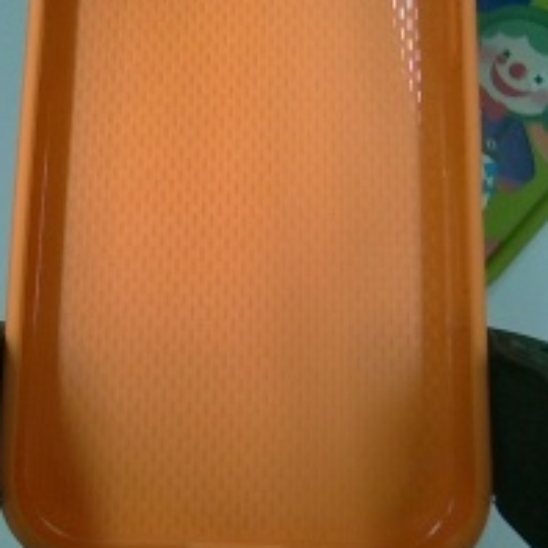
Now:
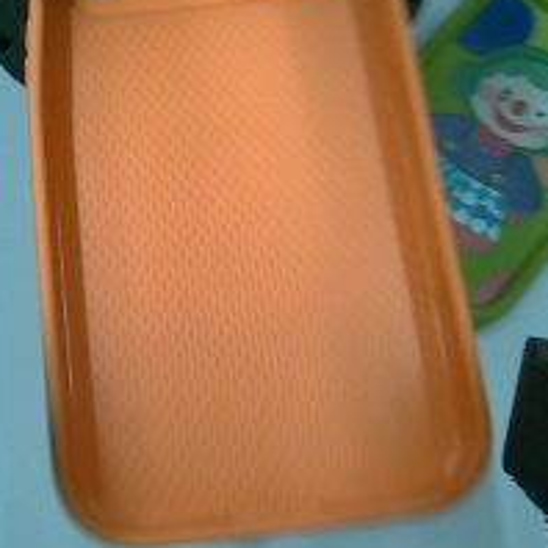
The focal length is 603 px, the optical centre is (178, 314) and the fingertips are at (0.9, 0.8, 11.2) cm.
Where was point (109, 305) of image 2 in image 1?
[87, 288]
